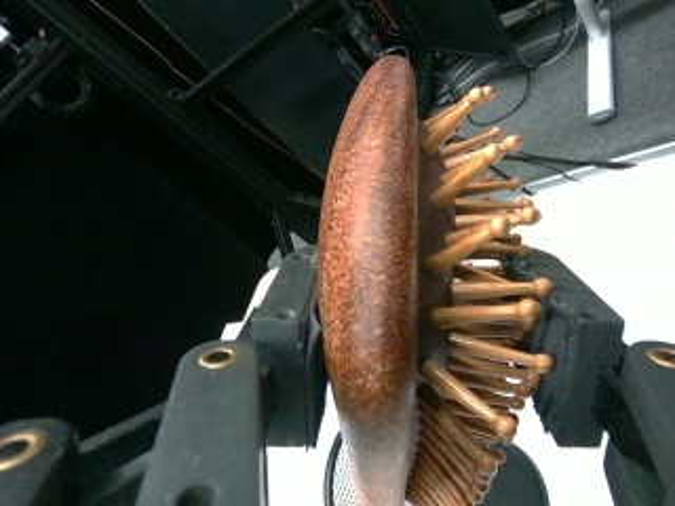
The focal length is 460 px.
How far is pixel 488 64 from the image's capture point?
176.1 centimetres

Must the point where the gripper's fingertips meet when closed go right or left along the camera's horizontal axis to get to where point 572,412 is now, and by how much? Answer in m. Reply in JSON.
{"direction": "right", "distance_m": 0.021}

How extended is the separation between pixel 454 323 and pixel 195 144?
148.7cm

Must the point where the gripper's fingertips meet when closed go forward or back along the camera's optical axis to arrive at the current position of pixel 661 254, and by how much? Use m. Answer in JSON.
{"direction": "forward", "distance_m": 0.172}

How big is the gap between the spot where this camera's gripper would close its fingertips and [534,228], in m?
0.325

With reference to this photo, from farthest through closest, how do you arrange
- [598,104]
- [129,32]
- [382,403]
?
[129,32]
[598,104]
[382,403]

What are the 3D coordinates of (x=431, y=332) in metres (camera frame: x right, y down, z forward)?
(0.017, 0.014, 0.081)

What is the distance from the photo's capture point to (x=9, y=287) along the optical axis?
1161 mm

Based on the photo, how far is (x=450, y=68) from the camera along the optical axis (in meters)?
1.930

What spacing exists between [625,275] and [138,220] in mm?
1390

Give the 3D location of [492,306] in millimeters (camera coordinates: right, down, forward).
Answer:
(28, 10, 80)

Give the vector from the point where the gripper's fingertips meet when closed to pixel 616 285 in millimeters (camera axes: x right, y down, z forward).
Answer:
(170, 16, 183)

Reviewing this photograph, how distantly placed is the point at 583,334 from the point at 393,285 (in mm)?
34

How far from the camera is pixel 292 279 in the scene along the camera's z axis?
3.60 inches

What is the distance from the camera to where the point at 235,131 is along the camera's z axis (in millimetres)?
1533

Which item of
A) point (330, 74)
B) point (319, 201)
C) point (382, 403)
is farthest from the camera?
point (319, 201)

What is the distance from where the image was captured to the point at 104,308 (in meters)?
1.317

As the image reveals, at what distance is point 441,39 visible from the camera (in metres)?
1.813

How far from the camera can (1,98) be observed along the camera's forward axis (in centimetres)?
116.0

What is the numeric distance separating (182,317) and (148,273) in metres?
0.176

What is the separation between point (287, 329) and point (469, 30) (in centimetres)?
183.0

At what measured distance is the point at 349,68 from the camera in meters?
1.581

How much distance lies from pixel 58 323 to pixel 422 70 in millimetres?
1555

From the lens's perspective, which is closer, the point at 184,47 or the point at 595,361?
the point at 595,361

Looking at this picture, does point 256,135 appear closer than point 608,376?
No

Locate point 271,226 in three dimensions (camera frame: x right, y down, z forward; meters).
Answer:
(-0.257, -0.103, 1.837)
